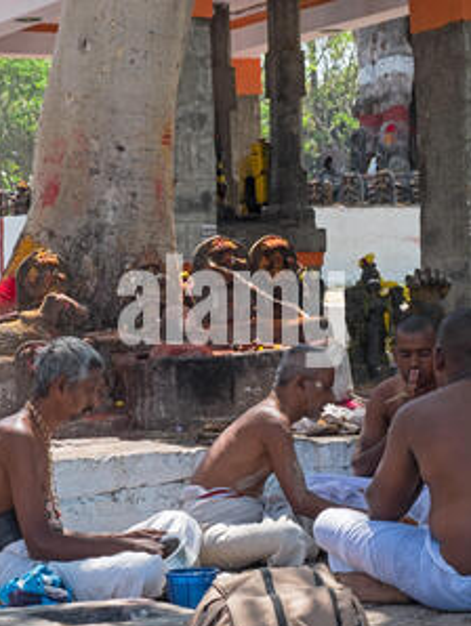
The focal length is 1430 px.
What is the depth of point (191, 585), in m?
5.047
